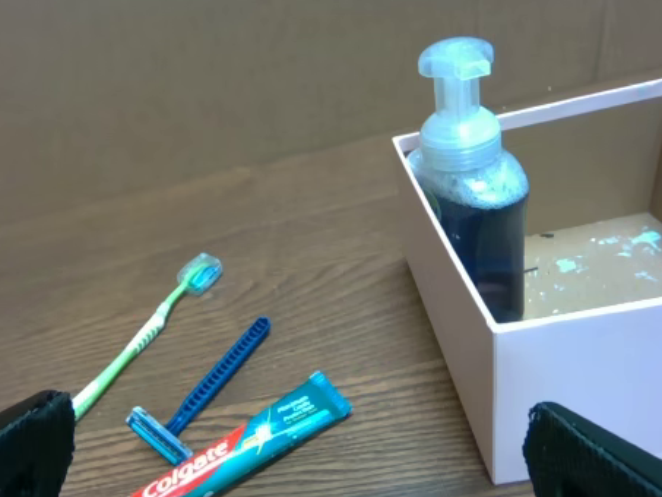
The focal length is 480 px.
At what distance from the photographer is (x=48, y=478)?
8.4 centimetres

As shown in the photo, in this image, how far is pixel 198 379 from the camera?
12.34 inches

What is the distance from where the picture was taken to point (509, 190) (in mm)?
252

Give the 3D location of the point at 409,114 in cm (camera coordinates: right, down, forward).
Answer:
(9.6, -16.4, 59.1)

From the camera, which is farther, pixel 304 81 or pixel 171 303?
pixel 304 81

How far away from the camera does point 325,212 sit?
463mm

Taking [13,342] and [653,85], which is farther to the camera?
[13,342]

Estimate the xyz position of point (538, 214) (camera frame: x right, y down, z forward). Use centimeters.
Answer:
(15.4, -2.5, 36.4)

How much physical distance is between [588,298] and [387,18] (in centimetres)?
36.9

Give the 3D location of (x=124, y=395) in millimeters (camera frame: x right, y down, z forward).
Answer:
(-140, 100, 312)

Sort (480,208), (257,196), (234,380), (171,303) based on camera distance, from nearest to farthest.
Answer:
(480,208) → (234,380) → (171,303) → (257,196)

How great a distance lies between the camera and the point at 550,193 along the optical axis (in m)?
0.355

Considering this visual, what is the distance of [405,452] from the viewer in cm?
24.7

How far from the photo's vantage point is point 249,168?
1.919 ft

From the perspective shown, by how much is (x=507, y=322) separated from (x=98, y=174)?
0.504m

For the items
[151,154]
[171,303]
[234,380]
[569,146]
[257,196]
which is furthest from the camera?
[151,154]

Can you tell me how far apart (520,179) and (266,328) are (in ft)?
0.613

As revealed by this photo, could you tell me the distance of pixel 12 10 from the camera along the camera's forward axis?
1.511 feet

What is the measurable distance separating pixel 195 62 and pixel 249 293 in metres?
0.290

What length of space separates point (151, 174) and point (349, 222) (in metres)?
0.292

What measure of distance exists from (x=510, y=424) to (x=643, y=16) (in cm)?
57.1

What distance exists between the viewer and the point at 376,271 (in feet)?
1.230

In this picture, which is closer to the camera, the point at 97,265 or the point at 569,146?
the point at 569,146
